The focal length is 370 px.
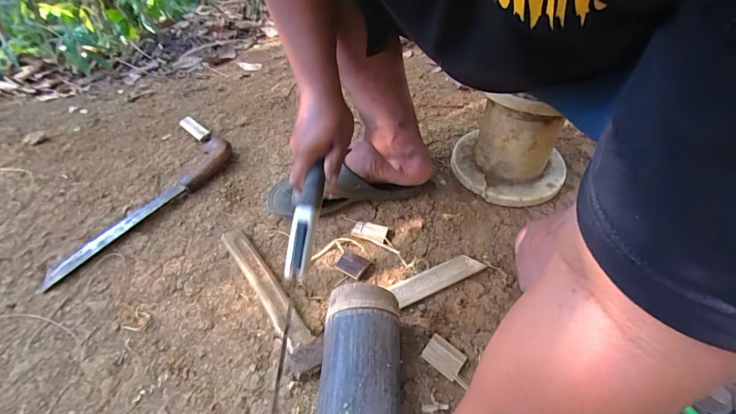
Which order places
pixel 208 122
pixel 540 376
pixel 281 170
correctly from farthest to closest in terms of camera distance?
1. pixel 208 122
2. pixel 281 170
3. pixel 540 376

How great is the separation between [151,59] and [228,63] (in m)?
0.297

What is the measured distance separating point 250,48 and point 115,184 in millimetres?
758

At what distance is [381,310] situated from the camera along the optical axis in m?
0.442

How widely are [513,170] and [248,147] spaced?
20.75 inches

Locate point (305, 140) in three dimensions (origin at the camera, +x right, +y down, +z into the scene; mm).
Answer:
(-79, -84, 472)

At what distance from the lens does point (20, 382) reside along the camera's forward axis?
490 millimetres

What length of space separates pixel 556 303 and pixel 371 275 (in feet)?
1.281

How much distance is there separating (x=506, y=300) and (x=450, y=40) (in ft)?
1.245

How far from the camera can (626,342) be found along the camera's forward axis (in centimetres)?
16.5

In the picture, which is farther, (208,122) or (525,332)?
(208,122)

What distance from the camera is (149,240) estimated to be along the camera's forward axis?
2.085ft

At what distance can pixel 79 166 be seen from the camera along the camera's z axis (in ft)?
2.582

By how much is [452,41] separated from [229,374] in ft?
1.522

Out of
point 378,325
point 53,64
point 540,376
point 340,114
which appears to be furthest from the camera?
point 53,64

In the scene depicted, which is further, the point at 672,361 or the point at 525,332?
the point at 525,332

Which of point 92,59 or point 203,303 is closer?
point 203,303

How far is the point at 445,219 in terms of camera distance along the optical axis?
2.085 ft

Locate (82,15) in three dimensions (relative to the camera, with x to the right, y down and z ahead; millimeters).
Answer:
(-1038, -696, 1362)

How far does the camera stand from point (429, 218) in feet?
2.106

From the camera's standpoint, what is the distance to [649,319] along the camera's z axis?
0.154m

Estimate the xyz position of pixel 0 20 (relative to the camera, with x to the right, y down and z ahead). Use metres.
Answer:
(-1.238, -0.628, 1.260)

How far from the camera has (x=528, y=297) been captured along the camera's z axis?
0.763ft
